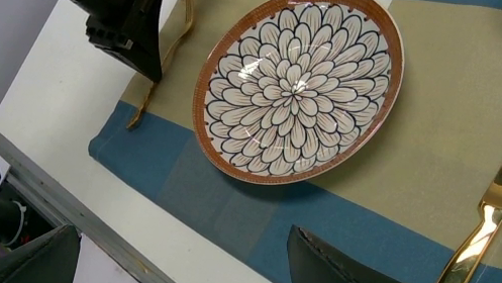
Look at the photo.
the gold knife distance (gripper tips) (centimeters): 26
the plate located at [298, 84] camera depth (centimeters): 39
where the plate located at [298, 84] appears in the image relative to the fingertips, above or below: above
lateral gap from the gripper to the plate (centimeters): 10 to the right
